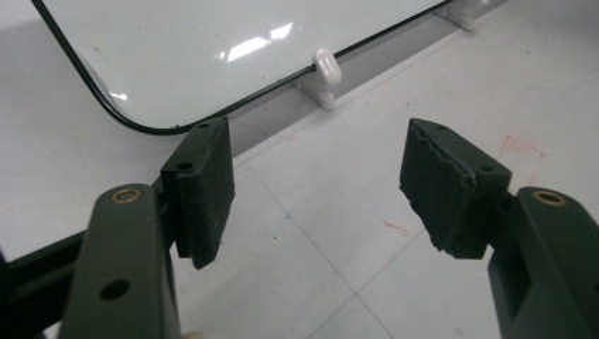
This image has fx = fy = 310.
Please determine how far apart the spot at <454, 315> and the spot at <353, 96> are. In centimeters, please. Round it.
14 centimetres
depth from camera for the spot at <454, 315>
In centimeters, please. Round it.
14 centimetres
Is the spot at <462, 305> less than 20 centimetres from the camera? Return a boolean.
true
Which has more distance from the camera: the spot at <353, 96> or the spot at <476, 191>?
the spot at <353, 96>
Is the spot at <202, 109> nearer to the point the photo was taken from than the spot at <168, 304>? Return a boolean.
false
